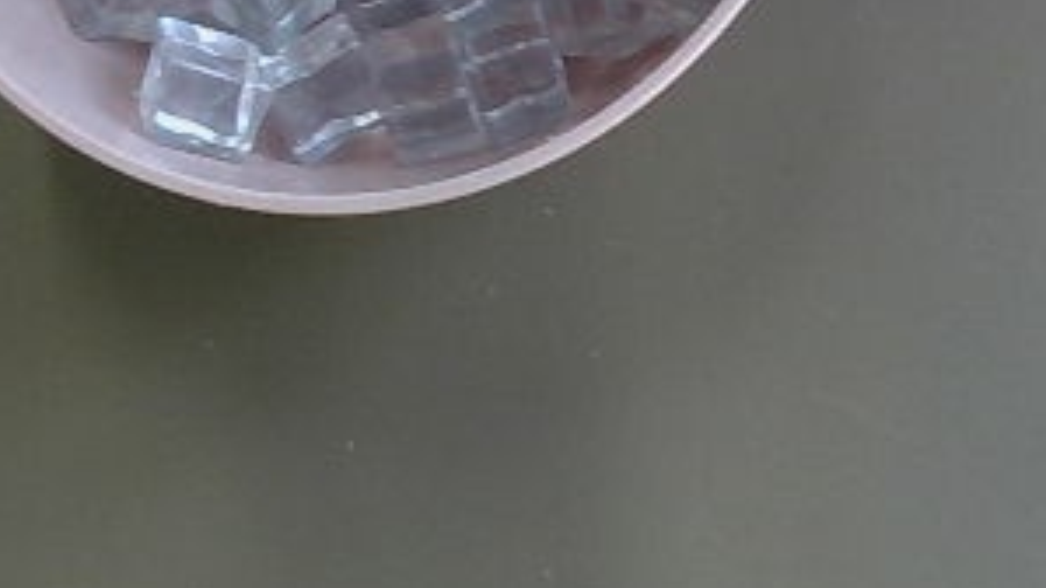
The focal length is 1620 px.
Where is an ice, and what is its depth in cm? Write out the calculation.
Position in the image: (204, 99)
Edge pixels: (148, 71), (265, 110)
Size in pixels = sqrt((265 - 148)^2 + (110 - 71)^2) = 123 px
Real size: about 2.5 cm
Distance = focal length * real size / size in pixels = 1620 * 2.5 / 123 = 32.9 cm
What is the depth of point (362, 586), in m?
0.400
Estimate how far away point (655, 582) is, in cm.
39.1
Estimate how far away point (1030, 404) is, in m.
0.382
